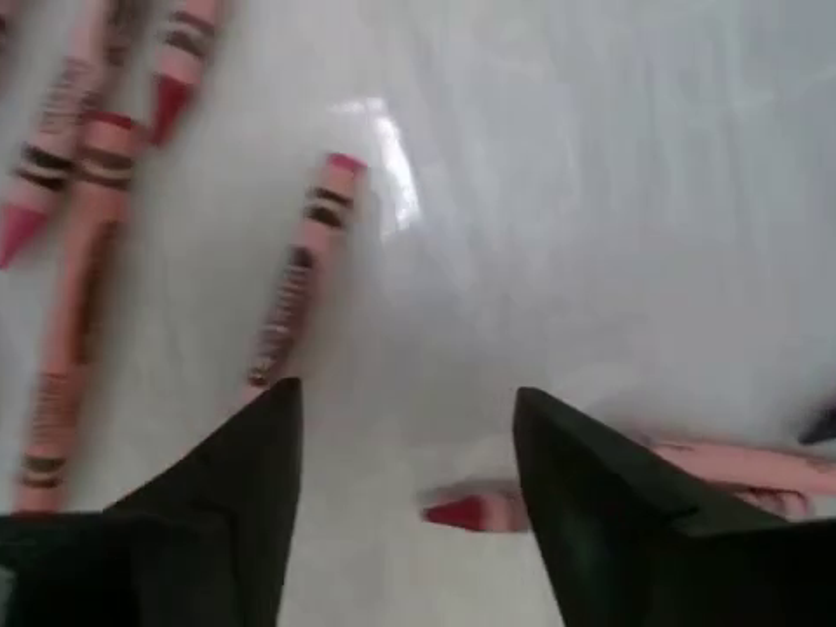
Query: In image coordinates, must the red crayon at (x=474, y=511) move up or down to reach the pink crayon at (x=298, y=276)?
1. up
2. down
Result: 1
Query: Would a person carrying the pink crayon at (x=298, y=276) over to the red crayon at (x=474, y=511) have to move it toward the right or the left side of the photo?
1. right
2. left
Result: 1
